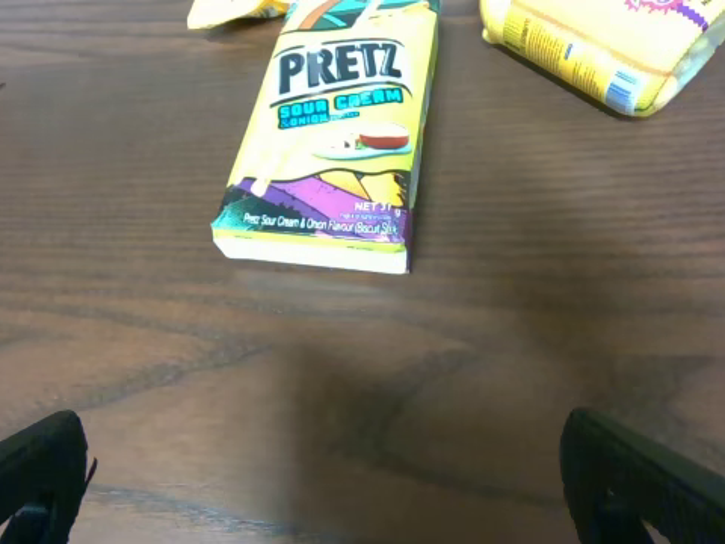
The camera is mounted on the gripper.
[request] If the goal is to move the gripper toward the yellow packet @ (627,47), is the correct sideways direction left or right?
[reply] right
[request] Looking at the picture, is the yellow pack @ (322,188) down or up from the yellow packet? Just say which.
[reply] down
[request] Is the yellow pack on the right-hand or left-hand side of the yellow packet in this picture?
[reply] left
